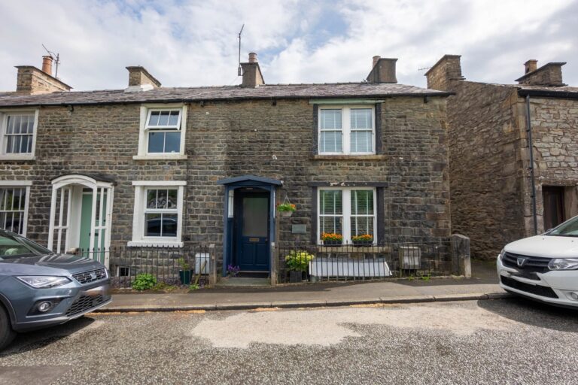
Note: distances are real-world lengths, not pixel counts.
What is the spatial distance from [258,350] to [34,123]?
11.0 meters

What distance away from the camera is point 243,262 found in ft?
30.0

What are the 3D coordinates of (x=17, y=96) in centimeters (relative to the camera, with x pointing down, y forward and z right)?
(-369, 1121, -1045)

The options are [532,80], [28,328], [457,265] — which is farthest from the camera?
[532,80]

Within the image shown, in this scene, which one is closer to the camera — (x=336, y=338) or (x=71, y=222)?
(x=336, y=338)

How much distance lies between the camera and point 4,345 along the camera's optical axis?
13.1ft

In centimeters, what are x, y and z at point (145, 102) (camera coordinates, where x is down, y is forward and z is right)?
(-292, 946, -466)

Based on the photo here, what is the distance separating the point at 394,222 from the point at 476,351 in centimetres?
510

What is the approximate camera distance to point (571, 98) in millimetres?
9430

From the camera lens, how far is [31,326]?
4.07 metres

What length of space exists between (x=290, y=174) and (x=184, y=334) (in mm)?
5493

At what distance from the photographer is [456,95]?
40.4ft

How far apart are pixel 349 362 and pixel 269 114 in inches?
293

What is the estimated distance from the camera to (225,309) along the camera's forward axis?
5.96 meters

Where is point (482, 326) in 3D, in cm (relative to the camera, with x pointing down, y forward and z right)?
(214, 463, 307)

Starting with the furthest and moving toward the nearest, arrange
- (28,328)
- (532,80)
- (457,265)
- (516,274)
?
(532,80) > (457,265) > (516,274) > (28,328)

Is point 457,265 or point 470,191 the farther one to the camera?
point 470,191

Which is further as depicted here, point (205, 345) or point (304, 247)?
point (304, 247)

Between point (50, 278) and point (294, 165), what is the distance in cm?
638

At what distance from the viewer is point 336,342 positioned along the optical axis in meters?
4.16

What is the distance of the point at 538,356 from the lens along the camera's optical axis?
3.64 metres

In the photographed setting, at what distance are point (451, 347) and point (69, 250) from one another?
9.49m

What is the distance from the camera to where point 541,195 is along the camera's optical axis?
905cm
